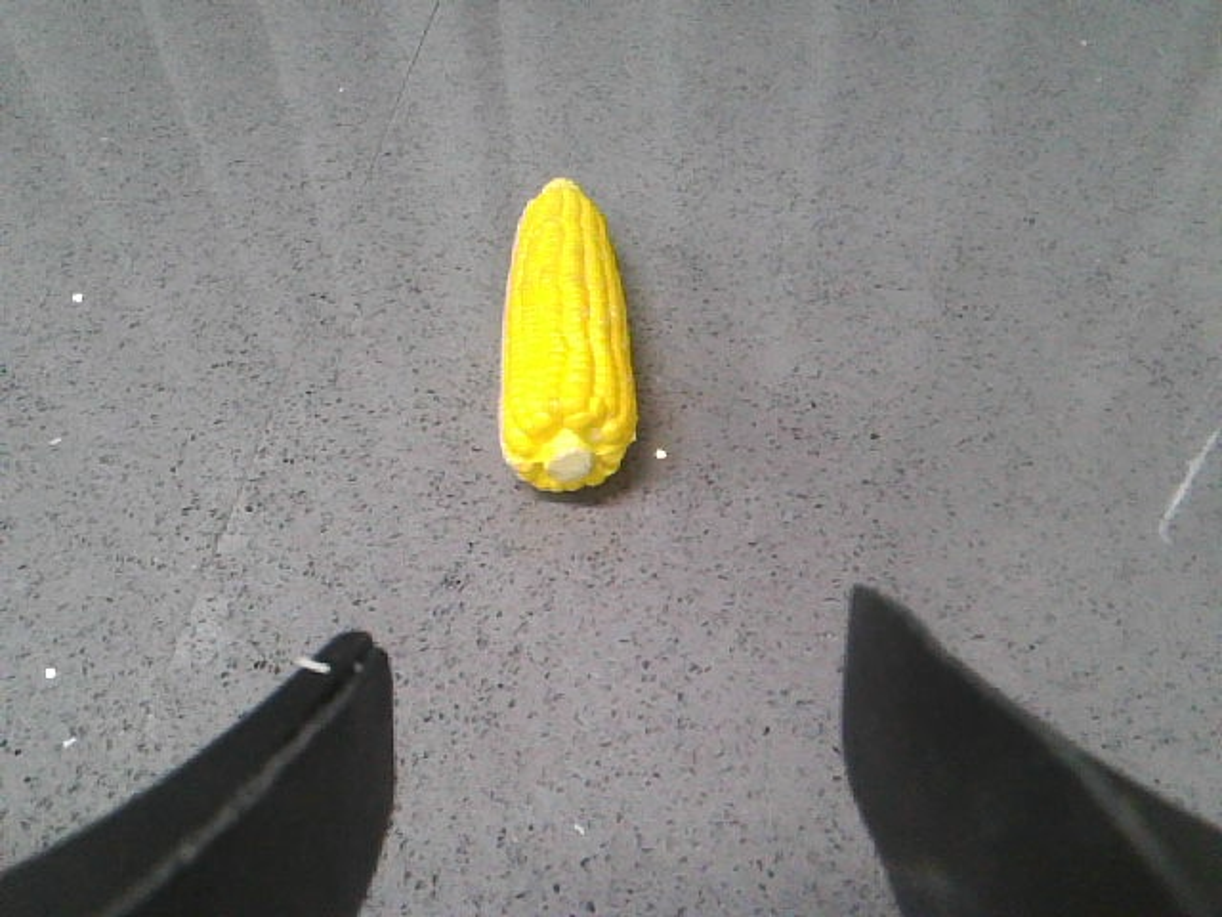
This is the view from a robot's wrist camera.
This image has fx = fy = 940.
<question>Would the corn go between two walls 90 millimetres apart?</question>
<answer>Yes</answer>
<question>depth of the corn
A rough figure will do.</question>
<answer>The corn sits about 324 millimetres away.</answer>
